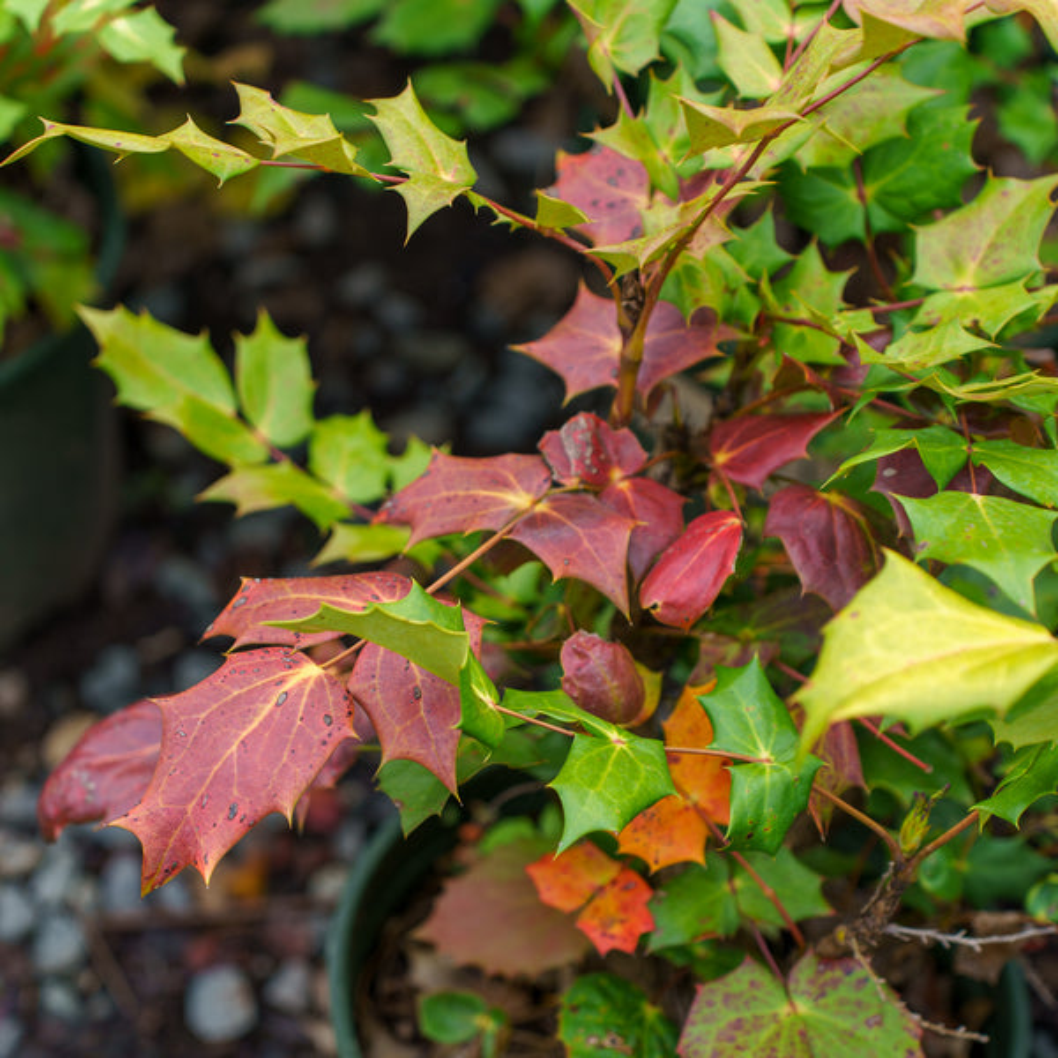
[request] Find the depth of the green leaf at 797,1014.
A: 373 millimetres
B: 575 millimetres
[reply] A
[request] distance from camera to the spiny leaf at 235,757?
A: 586 millimetres
B: 329 millimetres
[reply] B
[request] How much is the width of the spiny leaf at 235,757?
A: 22 millimetres
B: 35 millimetres
[reply] B
[request] Please estimate the real-world length of the spiny leaf at 235,757, taking its longest visible dimension.
A: 87 millimetres
B: 38 millimetres
C: 25 millimetres
D: 57 millimetres
[reply] D
